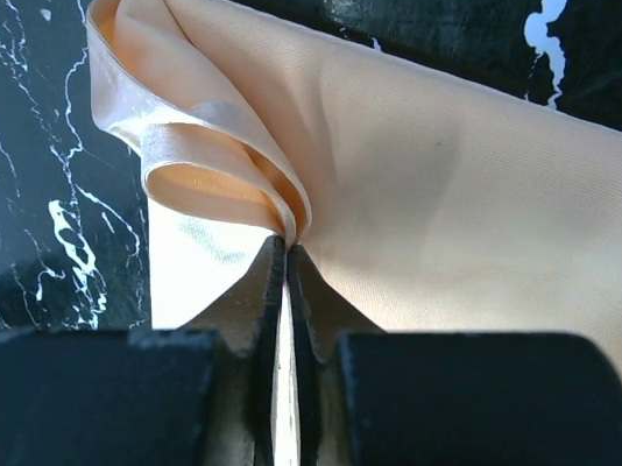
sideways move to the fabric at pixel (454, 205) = right by 0.046 m
